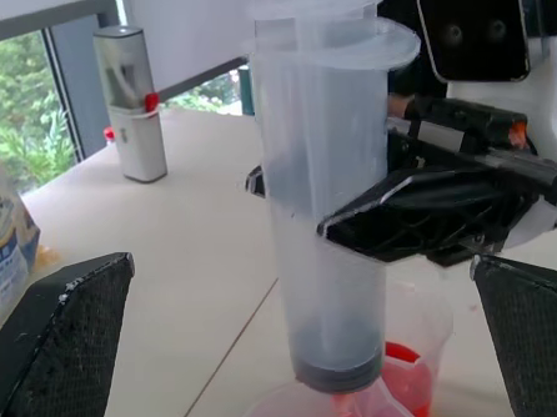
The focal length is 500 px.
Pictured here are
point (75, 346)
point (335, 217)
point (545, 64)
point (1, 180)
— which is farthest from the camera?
point (1, 180)

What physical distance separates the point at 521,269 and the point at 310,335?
0.375 ft

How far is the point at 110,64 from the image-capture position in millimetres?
569

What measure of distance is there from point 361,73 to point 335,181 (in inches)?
1.29

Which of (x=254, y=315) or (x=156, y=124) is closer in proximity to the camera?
(x=254, y=315)

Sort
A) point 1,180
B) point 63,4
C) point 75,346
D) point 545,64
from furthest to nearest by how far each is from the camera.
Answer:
point 63,4, point 1,180, point 545,64, point 75,346

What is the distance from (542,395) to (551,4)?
0.477 feet

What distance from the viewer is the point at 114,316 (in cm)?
8.8

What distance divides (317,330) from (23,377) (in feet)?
0.459

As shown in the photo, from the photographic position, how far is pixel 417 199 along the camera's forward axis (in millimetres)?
152

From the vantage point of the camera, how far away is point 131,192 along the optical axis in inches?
23.70

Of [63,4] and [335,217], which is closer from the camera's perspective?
[335,217]

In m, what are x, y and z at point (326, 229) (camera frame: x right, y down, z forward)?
(0.014, 0.006, 0.149)

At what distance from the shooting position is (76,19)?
3.106 ft

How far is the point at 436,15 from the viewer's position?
195mm

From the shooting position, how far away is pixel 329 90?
140 mm

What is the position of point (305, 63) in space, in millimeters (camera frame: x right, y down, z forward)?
(7, -40, 137)

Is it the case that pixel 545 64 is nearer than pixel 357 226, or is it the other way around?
pixel 357 226

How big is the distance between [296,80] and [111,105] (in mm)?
503

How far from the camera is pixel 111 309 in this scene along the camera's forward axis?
0.087 m

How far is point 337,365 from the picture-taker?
19.4 centimetres

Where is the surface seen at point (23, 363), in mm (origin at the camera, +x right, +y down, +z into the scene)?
(-32, 20, 60)

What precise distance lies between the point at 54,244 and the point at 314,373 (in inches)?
15.78
